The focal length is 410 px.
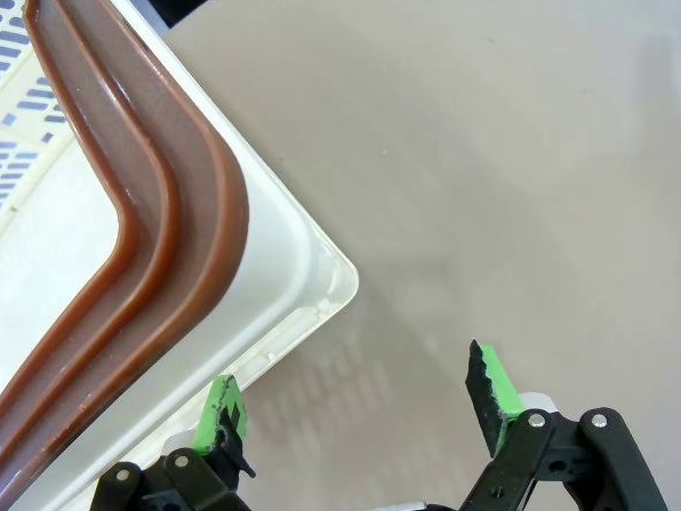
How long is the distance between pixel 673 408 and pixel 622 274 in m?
0.112

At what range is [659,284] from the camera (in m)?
0.225

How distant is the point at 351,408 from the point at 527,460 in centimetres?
17.3

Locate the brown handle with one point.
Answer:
[138, 204]

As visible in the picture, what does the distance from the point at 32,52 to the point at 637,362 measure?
45.1 centimetres

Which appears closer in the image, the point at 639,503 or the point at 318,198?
the point at 639,503

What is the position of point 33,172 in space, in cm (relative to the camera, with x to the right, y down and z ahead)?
(-25.5, -7.2, 27.3)

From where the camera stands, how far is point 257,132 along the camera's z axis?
0.885 feet

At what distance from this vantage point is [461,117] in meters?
0.255

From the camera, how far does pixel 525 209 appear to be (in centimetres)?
24.3

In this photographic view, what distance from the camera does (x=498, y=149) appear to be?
9.82 inches

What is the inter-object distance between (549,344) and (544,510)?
11.7 cm

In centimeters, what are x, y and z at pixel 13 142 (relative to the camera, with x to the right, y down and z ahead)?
(-24.5, -8.7, 23.3)

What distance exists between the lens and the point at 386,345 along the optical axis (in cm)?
24.5

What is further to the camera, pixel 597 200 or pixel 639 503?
pixel 597 200

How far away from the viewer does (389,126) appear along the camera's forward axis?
0.852 ft

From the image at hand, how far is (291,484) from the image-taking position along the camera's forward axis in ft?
0.790
